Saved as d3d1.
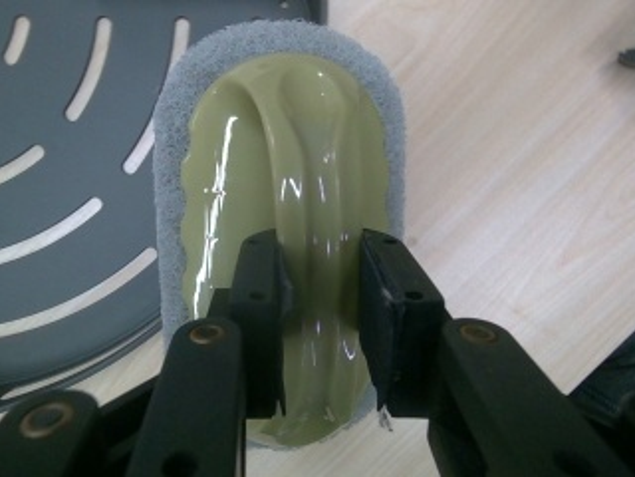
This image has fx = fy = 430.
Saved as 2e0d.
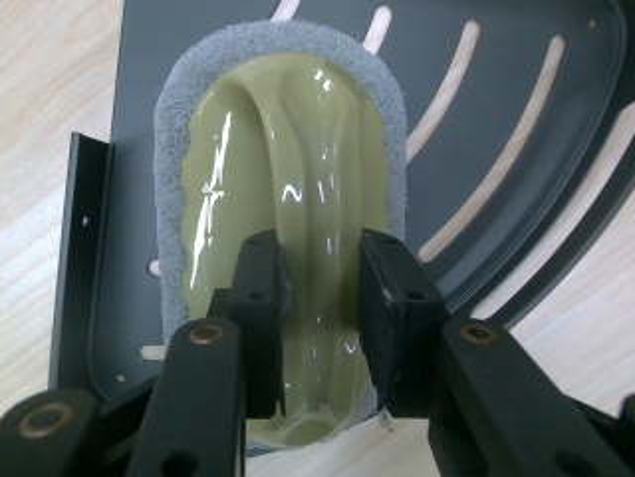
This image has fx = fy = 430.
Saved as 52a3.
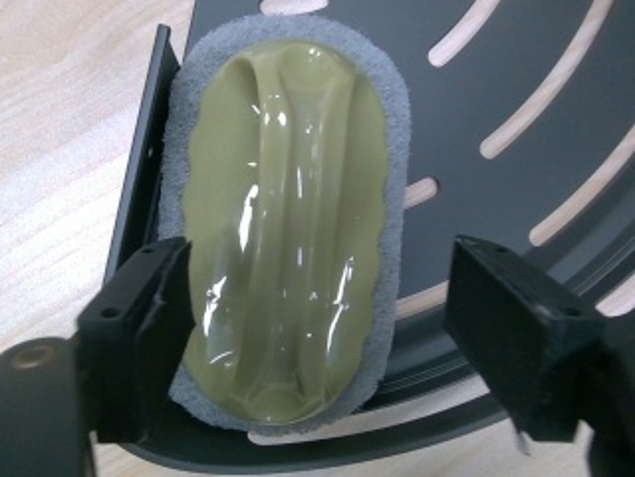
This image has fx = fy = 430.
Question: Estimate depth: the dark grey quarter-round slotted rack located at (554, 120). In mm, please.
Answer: 178 mm

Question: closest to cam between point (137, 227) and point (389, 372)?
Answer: point (137, 227)

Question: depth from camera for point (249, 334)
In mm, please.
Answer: 122 mm

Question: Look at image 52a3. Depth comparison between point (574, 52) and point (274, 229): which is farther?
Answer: point (574, 52)

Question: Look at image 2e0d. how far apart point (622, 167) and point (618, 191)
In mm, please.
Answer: 13 mm

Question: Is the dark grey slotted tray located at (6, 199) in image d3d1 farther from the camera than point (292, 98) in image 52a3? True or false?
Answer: true

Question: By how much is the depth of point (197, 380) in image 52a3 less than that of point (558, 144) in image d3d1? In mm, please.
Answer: 144 mm

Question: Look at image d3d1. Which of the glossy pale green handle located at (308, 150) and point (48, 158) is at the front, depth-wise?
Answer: the glossy pale green handle located at (308, 150)

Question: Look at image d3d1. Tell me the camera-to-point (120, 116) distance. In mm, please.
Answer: 223 mm

